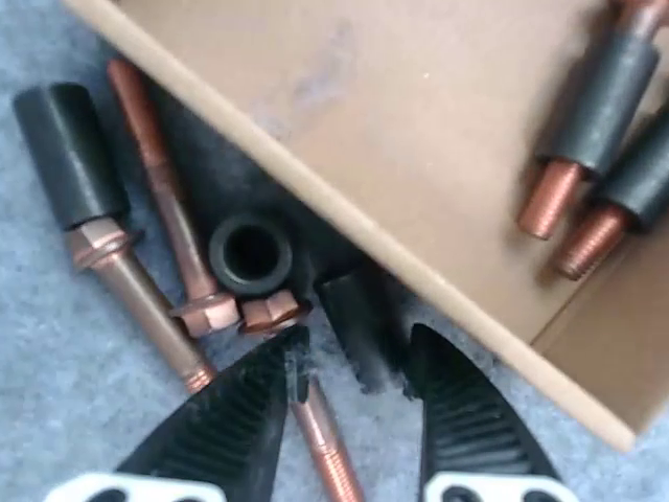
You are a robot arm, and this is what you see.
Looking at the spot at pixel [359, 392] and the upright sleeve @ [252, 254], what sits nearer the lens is the upright sleeve @ [252, 254].
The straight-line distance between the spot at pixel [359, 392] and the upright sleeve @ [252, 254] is 5.4 cm.
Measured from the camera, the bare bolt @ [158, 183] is 12.0 cm away.
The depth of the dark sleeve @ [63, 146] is 11.3 cm.
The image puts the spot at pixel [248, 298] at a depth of 11.9 cm.
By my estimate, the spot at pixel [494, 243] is 13.2 cm from the camera.
